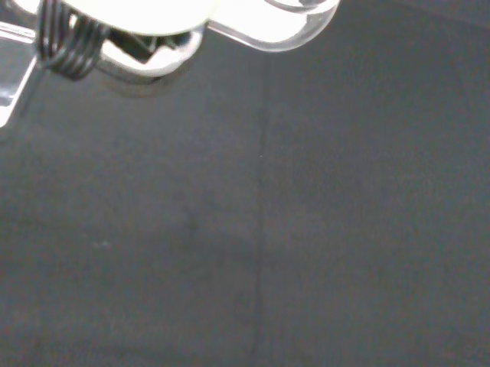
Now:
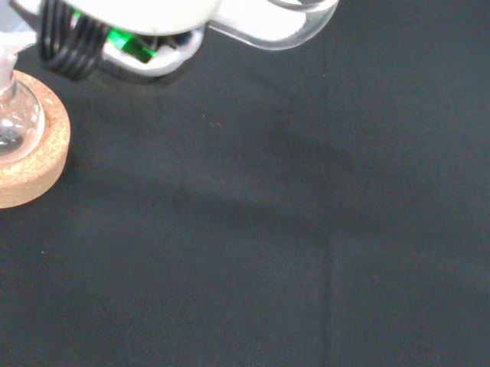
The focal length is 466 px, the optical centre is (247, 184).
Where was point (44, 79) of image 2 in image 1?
out of view
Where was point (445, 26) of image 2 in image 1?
[429, 75]
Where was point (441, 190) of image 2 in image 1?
[427, 294]
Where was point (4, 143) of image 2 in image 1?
out of view
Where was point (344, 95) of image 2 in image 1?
[287, 182]
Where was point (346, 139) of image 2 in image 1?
[287, 241]
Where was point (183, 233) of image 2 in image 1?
out of view
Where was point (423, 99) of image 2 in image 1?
[399, 172]
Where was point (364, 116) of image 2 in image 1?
[313, 206]
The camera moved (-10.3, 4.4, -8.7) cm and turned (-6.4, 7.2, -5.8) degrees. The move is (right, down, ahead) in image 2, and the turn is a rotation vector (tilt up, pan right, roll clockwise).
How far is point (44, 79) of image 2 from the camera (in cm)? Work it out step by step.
Same point in image 1: out of view, so can't triangulate
Depth by eye: about 31.6 cm
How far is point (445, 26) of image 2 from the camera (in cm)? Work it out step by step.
Same point in image 1: (429, 75)
Lens distortion: small
With the camera's turn undone = (429, 75) rotated by (6.4, -7.2, 5.8) degrees = (381, 40)
Shift in x = 381 - 445 = -64 px
Pixels from centre = 381 - 247 = 134 px
Depth = (focal length * move right - pixels from centre * move ahead) / shift = (466 * (-10.3) - 134 * (-8.7)) / (-64) = (-4799.8 - (-1165.8)) / (-64) = -3634 / (-64) = 56.8 cm
